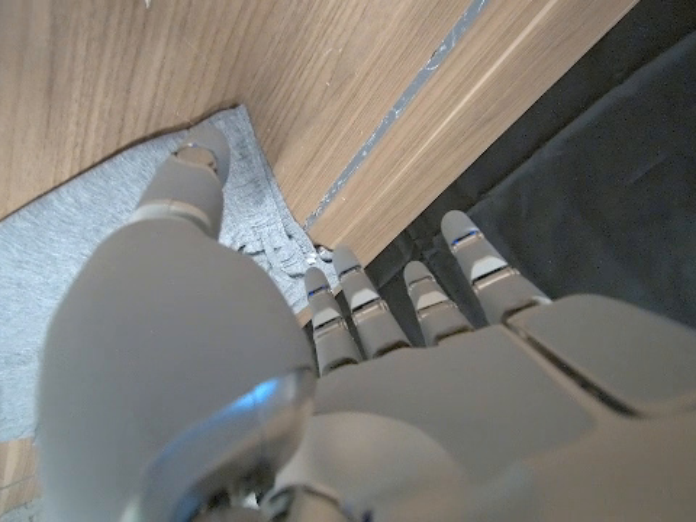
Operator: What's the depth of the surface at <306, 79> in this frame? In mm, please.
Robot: about 224 mm
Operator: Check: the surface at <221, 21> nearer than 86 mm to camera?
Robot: no
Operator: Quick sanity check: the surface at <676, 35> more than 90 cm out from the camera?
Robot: no
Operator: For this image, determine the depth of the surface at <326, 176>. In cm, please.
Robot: about 32.6 cm
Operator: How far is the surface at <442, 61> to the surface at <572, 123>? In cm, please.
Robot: about 25.6 cm
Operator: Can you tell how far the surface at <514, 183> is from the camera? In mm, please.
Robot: about 496 mm
